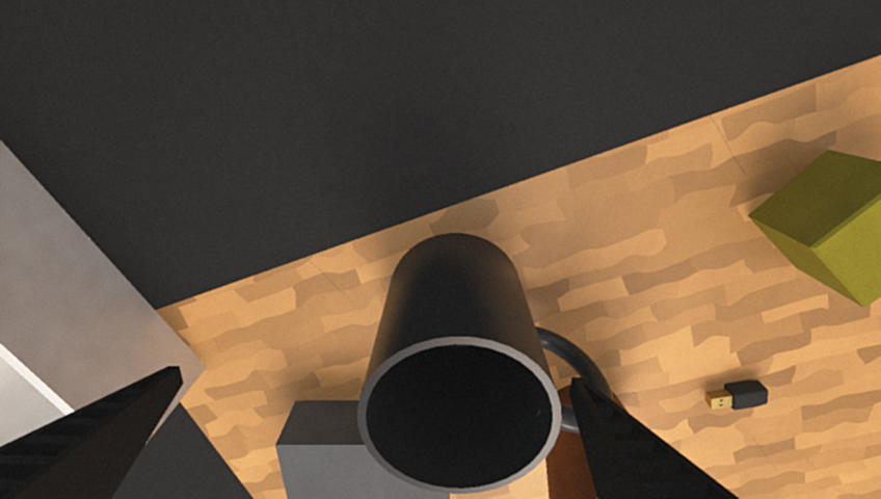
Distance from the fingertips to the mug located at (461, 389): 0.110 metres.
Measured along the approach axis, the fingertips are short of the block located at (335, 456) by 0.084 metres.
To center on the block located at (335, 456), the arm must translate left.
To line up on the block located at (335, 456), the camera view shows the gripper should go down.
Along the camera's viewing axis, the point at (56, 273) is 0.211 metres out.
Right now, the plug located at (738, 395) is 0.238 metres from the gripper tips.
Considering the point at (302, 395) and the point at (845, 148), the one nearest the gripper tips turns out to be the point at (302, 395).
